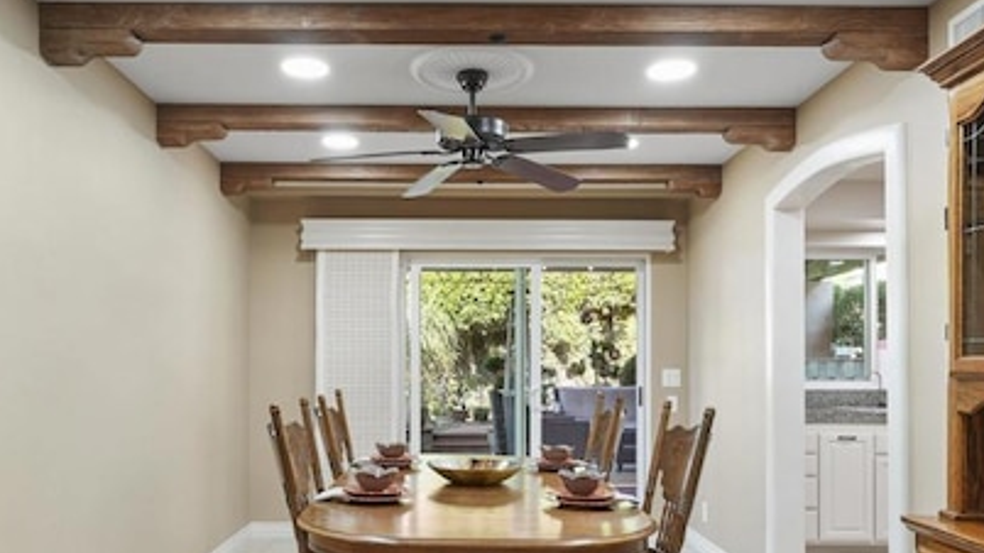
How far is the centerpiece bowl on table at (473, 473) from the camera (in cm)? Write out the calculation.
Edge pixels: (429, 467), (520, 467)
Actual size ≈ 35.8 cm
Apparent size = 520 - 429 = 91 px
Focal length ≈ 790 px
Distance = focal length × actual size / apparent size = 790 × 35.8 / 91 = 310.8 cm
